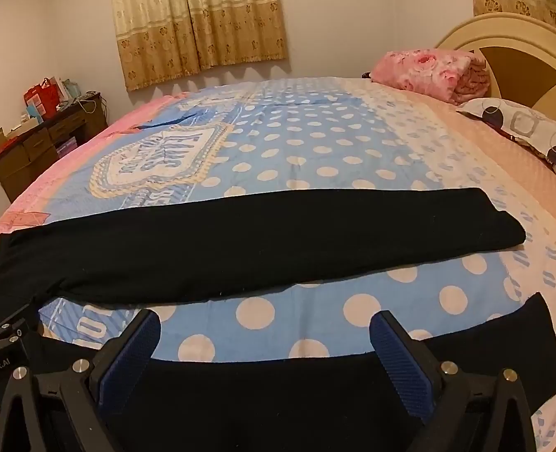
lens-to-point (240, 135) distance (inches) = 20.5
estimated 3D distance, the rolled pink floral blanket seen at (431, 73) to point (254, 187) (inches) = 40.2
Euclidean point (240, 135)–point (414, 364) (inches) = 20.9
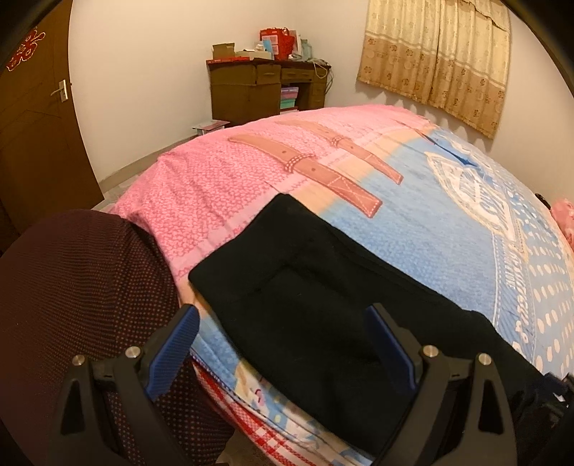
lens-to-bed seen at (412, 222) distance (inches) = 9.9
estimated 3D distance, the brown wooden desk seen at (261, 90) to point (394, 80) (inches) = 51.0
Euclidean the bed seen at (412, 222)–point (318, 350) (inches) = 8.2
